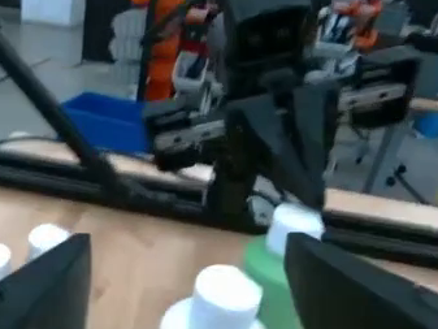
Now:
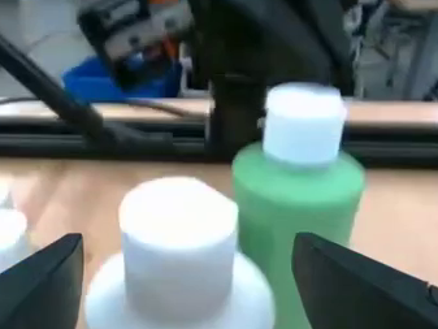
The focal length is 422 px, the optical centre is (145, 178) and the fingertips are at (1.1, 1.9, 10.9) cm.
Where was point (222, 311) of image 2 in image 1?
out of view
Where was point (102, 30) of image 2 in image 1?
[154, 126]
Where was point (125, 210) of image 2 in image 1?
[198, 281]
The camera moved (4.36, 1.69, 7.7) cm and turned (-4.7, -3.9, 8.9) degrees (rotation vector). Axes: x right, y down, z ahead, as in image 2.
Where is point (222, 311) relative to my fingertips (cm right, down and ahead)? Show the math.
Same point in image 1: out of view, so can't triangulate
Estimated depth ≈ 9.9 cm
Right of the camera = (x - centre x) * depth / focal length = (222 - 145) * 9.9 / 422 = 1.8 cm
Down from the camera = (y - centre y) * depth / focal length = (311 - 178) * 9.9 / 422 = 3.1 cm
Offset = (right, down, depth) - fingertips = (1.8, 3.1, 9.9) - (1.1, 1.9, 10.9) = (0.7, 1.2, -1.0) cm
Between the fingers? yes
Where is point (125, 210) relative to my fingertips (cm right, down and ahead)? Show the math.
Same point in image 1: (198, 281)
Lens distortion: small
With the camera's turn undone = (198, 281) rotated by (4.7, 3.9, -8.9) degrees = (239, 235)
Shift in x = 239 - 125 = 114 px
Pixels from centre = 239 - 145 = 94 px
Depth = (focal length * move right - pixels from centre * move ahead) / shift = (422 * 4.36 - 94 * 7.7) / 114 = (1839.92 - 723.8) / 114 = 1116.12 / 114 = 9.8 cm
Right of the camera = (x - centre x) * depth / focal length = (125 - 145) * 9.8 / 422 = -0.5 cm
Down from the camera = (y - centre y) * depth / focal length = (210 - 178) * 9.8 / 422 = 0.7 cm
Offset = (right, down, depth) - fingertips = (-0.5, 0.7, 9.8) - (1.1, 1.9, 10.9) = (-1.6, -1.2, -1.1) cm
Between the fingers? maybe
